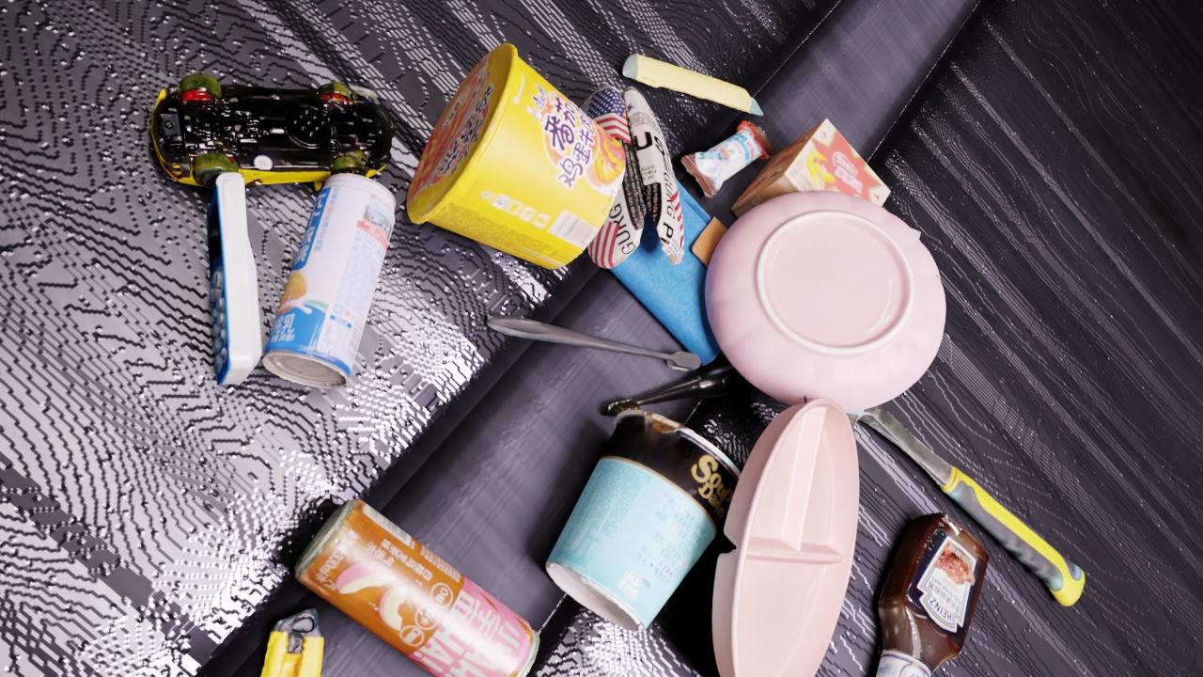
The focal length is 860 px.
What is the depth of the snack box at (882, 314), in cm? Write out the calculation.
Edges: (859, 217), (853, 415)
Real span parallel to the image plane: about 17.5 cm
Span in the image = sqrt((859 - 853)^2 + (415 - 217)^2) = 198 px
Distance = focal length * real span / span in the image = 860 * 17.5 / 198 = 76.0 cm
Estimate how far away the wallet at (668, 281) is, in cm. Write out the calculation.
Edges: (625, 259), (718, 355)
Real span parallel to the image plane: about 11.2 cm
Span in the image = sqrt((718 - 625)^2 + (355 - 259)^2) = 134 px
Distance = focal length * real span / span in the image = 860 * 11.2 / 134 = 71.9 cm
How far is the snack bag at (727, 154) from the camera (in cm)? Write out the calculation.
Edges: (694, 178), (763, 131)
Real span parallel to the image plane: about 7.6 cm
Span in the image = sqrt((763 - 694)^2 + (178 - 131)^2) = 83 px
Distance = focal length * real span / span in the image = 860 * 7.6 / 83 = 78.7 cm
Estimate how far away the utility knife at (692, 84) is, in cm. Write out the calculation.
Edges: (622, 66), (760, 106)
Real span parallel to the image plane: about 13.4 cm
Span in the image = sqrt((760 - 622)^2 + (106 - 66)^2) = 144 px
Distance = focal length * real span / span in the image = 860 * 13.4 / 144 = 80.0 cm
